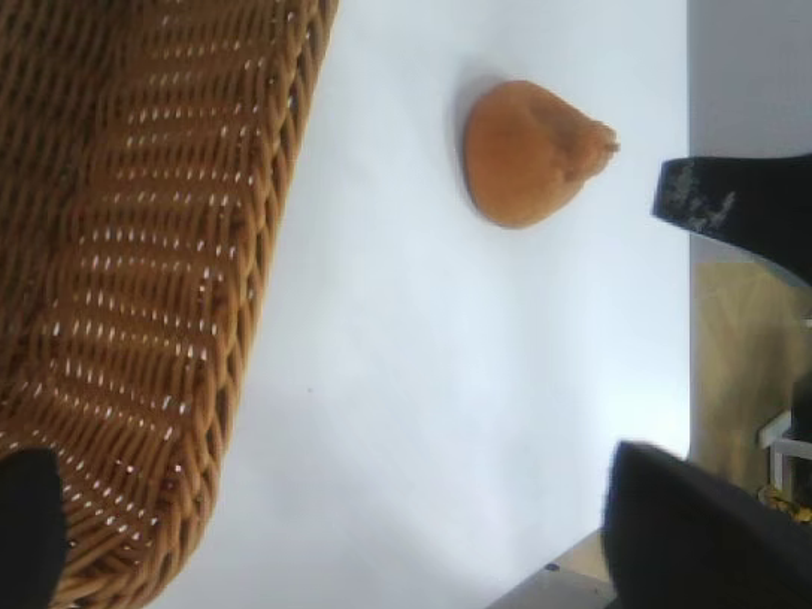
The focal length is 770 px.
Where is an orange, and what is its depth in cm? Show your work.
Pixel: (529, 152)
Opposite edges: (488, 220), (562, 99)
Size in pixels = sqrt((562 - 488)^2 + (220 - 99)^2) = 142 px
True size ≈ 7.7 cm
Distance = focal length * true size / size in pixels = 770 * 7.7 / 142 = 41.8 cm
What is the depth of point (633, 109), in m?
0.593
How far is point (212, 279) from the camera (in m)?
0.227
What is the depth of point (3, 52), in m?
0.245
